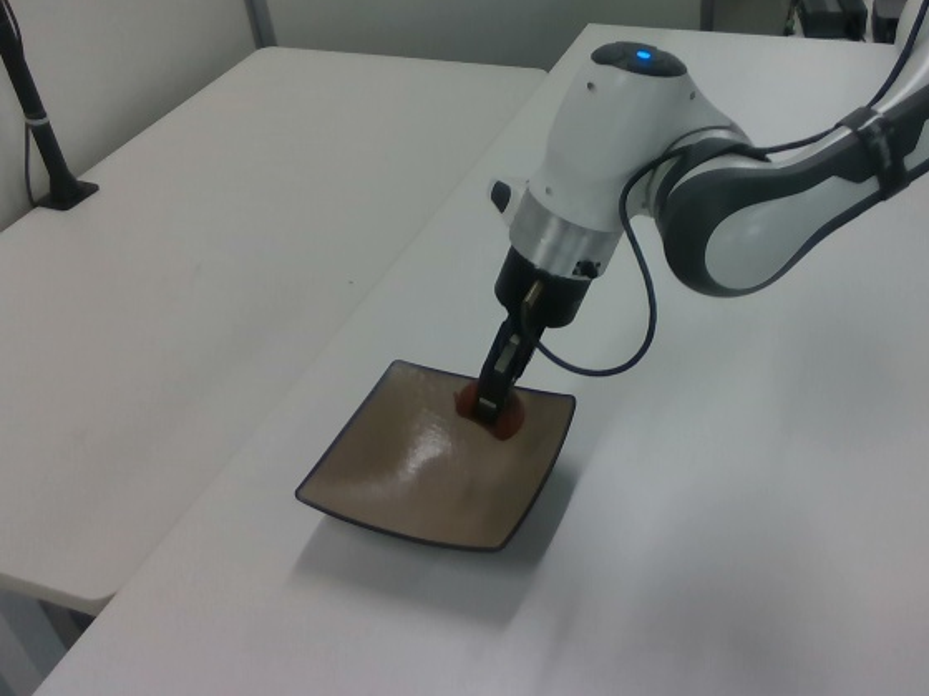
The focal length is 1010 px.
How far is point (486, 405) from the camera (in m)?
0.899
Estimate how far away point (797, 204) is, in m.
0.706
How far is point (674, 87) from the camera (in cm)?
73.7
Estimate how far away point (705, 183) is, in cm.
71.8
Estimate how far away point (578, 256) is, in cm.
79.3
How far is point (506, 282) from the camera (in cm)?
83.3
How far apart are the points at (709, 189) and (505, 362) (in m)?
0.231
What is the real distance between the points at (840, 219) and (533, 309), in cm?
25.0
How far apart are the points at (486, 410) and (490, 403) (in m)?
0.008
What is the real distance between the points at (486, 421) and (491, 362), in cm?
9.5
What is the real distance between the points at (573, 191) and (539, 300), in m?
0.101
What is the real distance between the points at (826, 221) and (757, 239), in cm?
5.8
